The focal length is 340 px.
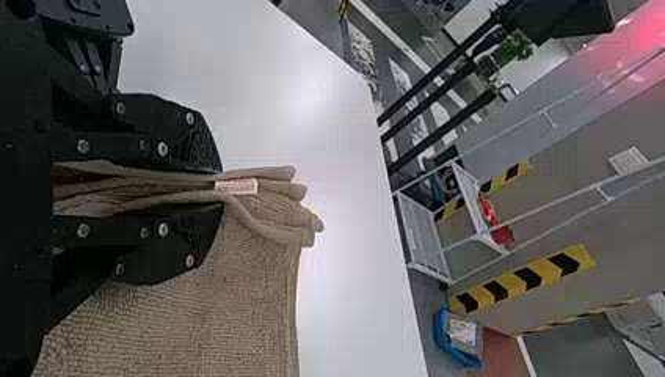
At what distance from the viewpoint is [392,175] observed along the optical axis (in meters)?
2.483

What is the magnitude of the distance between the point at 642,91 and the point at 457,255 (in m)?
1.298

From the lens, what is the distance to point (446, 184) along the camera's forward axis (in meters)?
2.541

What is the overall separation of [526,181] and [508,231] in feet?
1.247

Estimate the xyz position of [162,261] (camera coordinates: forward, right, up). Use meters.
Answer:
(0.163, -0.085, -0.036)

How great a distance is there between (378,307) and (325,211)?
12.6 centimetres

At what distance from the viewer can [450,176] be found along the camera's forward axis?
2.535 metres

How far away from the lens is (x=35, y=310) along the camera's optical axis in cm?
10.2

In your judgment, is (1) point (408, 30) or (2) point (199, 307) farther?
(1) point (408, 30)

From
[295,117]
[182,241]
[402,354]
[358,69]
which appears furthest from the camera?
[358,69]

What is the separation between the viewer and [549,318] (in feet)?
7.179

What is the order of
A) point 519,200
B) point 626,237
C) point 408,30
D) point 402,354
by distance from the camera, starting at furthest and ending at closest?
1. point 408,30
2. point 519,200
3. point 626,237
4. point 402,354

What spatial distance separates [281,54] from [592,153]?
191.9cm

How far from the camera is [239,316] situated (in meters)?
0.258

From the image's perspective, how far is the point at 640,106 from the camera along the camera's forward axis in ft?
5.620

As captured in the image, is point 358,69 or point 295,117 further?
point 358,69

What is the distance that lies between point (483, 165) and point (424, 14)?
7192mm

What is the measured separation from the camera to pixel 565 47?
829.8cm

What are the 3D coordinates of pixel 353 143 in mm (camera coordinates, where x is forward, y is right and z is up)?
(553, 26, 70)

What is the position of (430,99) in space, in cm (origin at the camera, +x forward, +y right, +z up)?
(225.4, 61.5, 57.8)

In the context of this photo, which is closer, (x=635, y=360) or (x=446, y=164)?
(x=446, y=164)

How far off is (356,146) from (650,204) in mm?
1685

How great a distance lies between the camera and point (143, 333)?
20.8 cm
